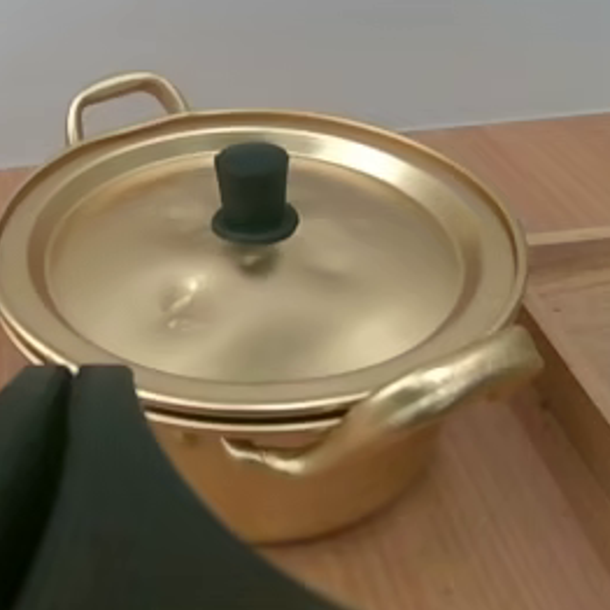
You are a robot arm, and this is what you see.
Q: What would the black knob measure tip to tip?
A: 3cm.
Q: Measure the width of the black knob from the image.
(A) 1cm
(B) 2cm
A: B
